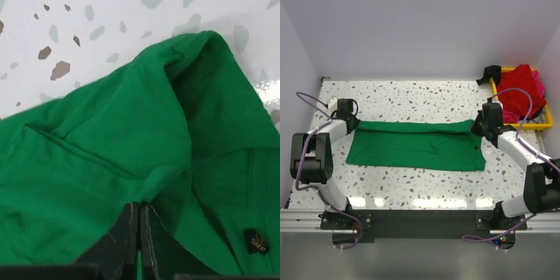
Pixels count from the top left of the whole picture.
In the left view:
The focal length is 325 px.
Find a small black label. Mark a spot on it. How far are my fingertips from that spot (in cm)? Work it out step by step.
Where the fingertips would meet: at (139, 212), depth ≈ 14.9 cm
Small black label: at (255, 240), depth ≈ 21.6 cm
Ahead = object depth - fingertip depth = 21.6 - 14.9 = 6.7 cm
Right of the fingertips ≈ 7.7 cm
Down from the fingertips ≈ 2.7 cm
Distance = sqrt(ahead^2 + right^2 + down^2) = sqrt(6.7^2 + 7.7^2 + 2.7^2) = 10.6 cm
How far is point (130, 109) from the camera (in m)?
0.222
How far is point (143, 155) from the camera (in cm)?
22.8
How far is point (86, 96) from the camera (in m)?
0.250
